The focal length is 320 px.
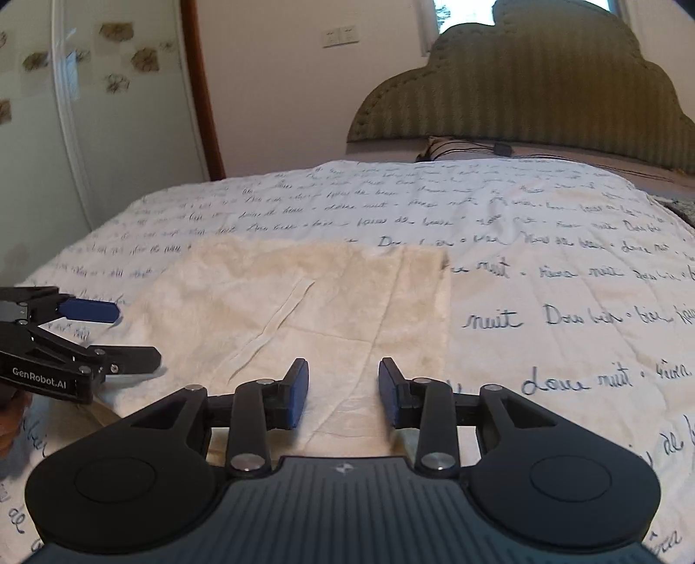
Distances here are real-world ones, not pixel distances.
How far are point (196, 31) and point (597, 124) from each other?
208.4cm

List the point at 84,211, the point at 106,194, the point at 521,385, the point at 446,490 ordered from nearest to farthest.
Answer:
the point at 446,490, the point at 521,385, the point at 84,211, the point at 106,194

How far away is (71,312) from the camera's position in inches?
7.59

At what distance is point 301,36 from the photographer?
3.865 feet

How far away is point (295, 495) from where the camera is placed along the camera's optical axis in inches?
1.90

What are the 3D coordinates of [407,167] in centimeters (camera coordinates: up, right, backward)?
(27.5, 13.5, -66.9)

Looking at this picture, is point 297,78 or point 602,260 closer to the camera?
point 602,260

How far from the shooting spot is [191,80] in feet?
4.373

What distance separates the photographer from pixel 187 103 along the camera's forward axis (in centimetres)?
135.6

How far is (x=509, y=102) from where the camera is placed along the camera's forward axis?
1.100m

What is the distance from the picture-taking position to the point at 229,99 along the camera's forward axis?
4.652 feet

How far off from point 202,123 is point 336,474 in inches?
73.93

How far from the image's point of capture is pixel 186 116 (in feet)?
4.500

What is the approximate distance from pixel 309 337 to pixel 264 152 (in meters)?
1.615

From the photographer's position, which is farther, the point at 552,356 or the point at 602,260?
the point at 602,260

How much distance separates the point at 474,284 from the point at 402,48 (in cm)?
139.9

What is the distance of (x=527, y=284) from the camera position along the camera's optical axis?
0.793 feet

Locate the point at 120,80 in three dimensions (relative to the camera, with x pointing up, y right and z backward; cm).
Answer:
(90.2, -96.1, -90.1)

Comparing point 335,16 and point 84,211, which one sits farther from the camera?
point 335,16

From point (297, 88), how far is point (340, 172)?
1008 mm

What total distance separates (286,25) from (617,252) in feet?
5.370

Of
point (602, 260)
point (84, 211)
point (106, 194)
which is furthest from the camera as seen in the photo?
point (106, 194)

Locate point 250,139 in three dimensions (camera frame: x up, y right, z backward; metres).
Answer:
(0.805, -0.506, -1.526)
